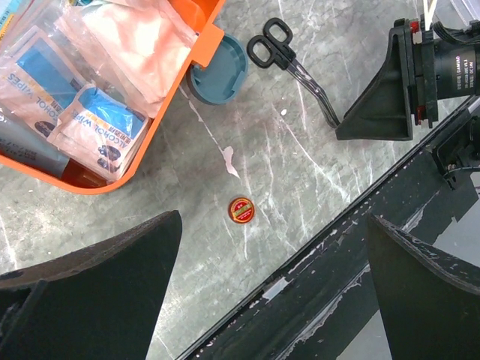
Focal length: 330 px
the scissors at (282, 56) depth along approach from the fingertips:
25.1 cm
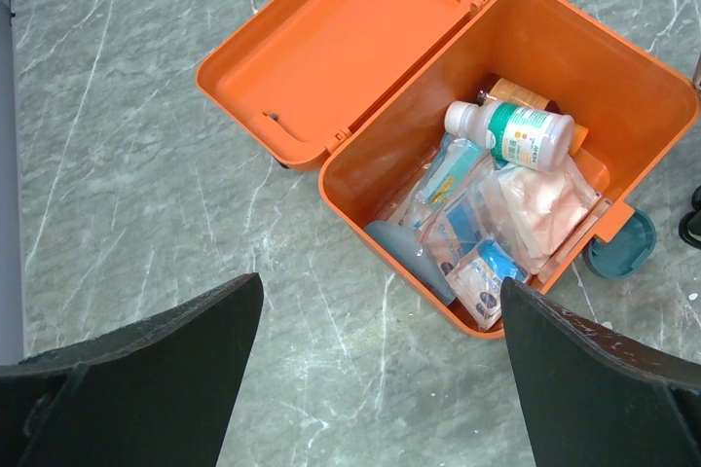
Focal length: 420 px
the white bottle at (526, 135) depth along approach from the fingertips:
17.7 cm
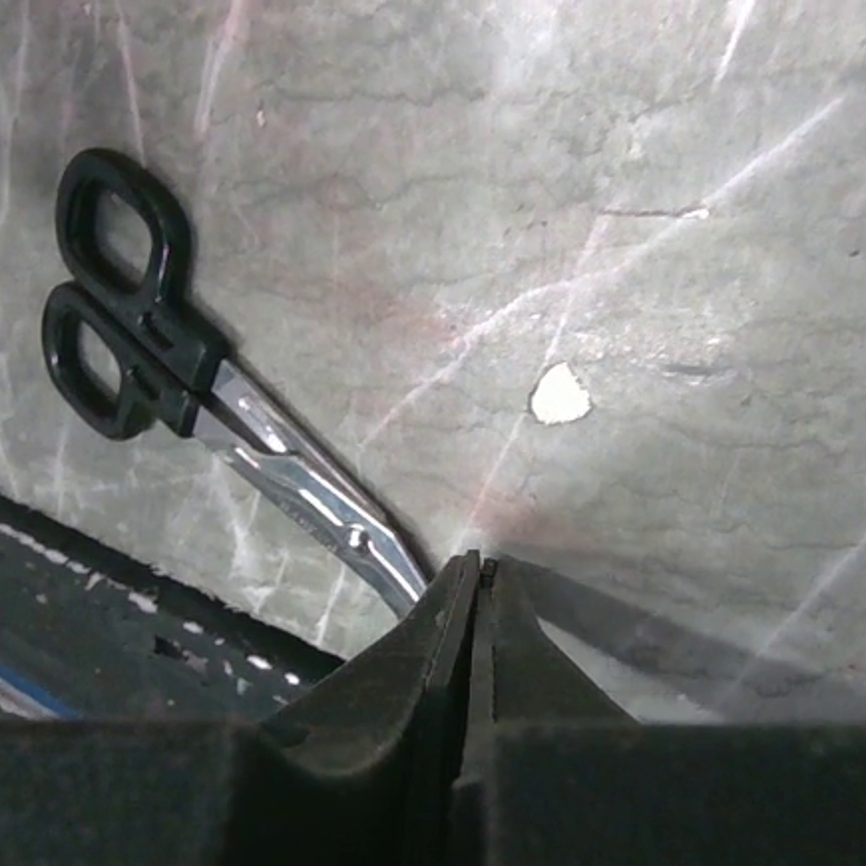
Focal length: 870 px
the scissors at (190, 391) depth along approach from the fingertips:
4.0 cm
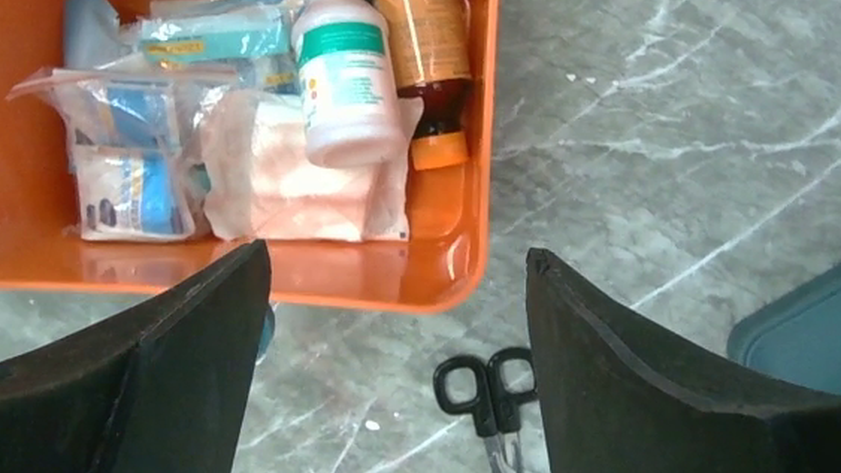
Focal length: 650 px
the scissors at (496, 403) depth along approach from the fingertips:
5.6 cm
